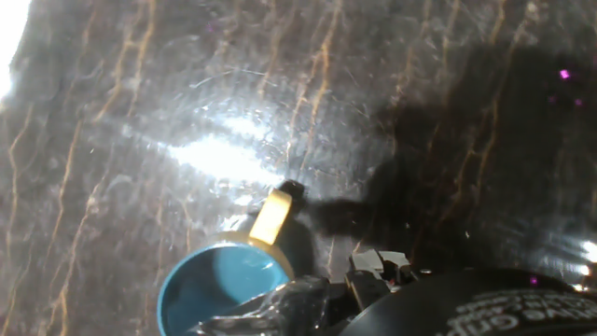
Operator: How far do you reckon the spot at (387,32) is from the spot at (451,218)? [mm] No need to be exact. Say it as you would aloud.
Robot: one hundred sixty-three millimetres
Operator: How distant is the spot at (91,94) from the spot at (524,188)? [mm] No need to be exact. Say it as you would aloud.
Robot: three hundred sixty-four millimetres
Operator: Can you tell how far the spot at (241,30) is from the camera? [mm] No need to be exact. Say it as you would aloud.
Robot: three hundred forty-two millimetres
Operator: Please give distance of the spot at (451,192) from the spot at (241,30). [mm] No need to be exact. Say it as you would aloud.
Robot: two hundred eighteen millimetres
